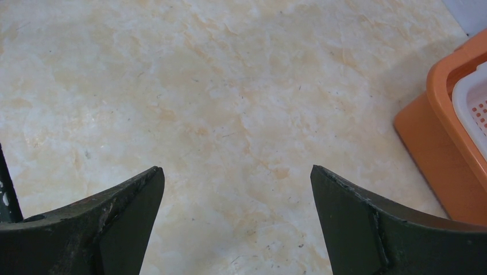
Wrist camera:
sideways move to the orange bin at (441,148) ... 23.3 cm right
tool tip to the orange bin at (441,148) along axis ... 9.4 cm
